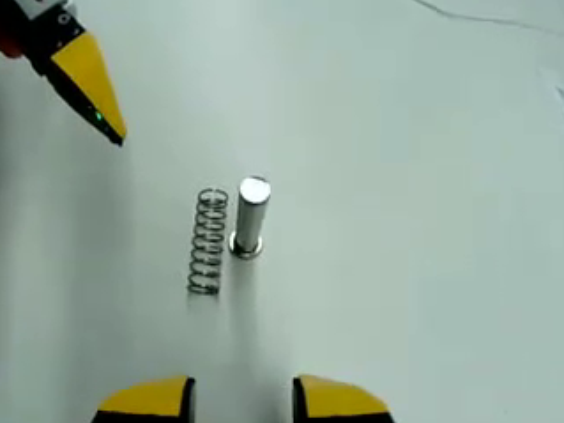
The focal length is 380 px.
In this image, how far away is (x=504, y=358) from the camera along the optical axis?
0.181 m

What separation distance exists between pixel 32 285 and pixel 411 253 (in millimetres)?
205

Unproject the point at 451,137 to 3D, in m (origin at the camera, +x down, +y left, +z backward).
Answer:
(-0.052, -0.124, -0.246)

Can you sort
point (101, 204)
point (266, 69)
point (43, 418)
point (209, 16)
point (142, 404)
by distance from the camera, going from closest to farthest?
1. point (142, 404)
2. point (43, 418)
3. point (101, 204)
4. point (266, 69)
5. point (209, 16)

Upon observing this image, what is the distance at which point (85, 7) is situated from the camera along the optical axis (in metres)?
0.258

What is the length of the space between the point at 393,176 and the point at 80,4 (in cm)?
29.8

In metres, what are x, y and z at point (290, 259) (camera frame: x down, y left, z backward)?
(0.024, -0.005, -0.189)

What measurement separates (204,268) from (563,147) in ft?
1.079

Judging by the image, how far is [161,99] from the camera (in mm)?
221

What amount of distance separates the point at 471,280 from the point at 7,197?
0.278 metres

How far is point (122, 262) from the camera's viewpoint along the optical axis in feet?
0.568

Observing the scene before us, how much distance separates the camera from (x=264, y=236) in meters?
0.192

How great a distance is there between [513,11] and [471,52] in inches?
7.73

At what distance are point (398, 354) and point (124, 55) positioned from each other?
26.1cm

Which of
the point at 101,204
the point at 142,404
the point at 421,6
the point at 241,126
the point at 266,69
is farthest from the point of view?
the point at 421,6

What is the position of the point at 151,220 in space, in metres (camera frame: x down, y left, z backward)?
(0.005, 0.068, -0.186)

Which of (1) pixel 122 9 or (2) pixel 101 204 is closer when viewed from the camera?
(2) pixel 101 204

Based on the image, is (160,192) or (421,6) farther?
(421,6)

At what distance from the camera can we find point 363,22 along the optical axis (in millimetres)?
292

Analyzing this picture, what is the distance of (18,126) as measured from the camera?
0.197 m

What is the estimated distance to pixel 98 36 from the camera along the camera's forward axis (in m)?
0.242

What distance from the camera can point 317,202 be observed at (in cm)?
20.5

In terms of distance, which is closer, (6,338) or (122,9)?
(6,338)
